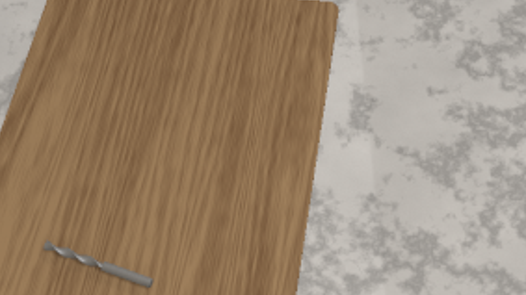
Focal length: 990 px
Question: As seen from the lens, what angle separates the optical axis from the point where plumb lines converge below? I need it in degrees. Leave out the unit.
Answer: 34

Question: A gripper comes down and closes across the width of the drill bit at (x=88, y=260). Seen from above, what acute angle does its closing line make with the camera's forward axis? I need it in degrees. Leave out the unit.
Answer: 23

